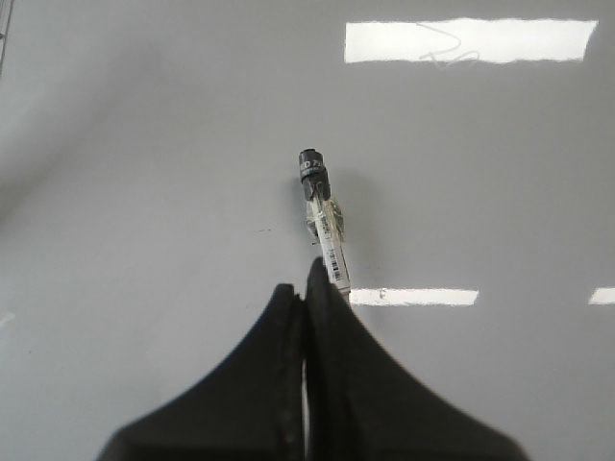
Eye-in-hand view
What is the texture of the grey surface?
It looks mostly smooth and plain, with a few faint marks.
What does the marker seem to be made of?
The marker seems to be made of plastic.
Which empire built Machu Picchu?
The Inca Empire
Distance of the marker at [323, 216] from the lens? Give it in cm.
It's roughly 35.0cm from the lens.
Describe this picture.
A marker with a black end sits against a smooth grey surface with bright white rectangular patches, and dark gripper fingers show at the bottom.
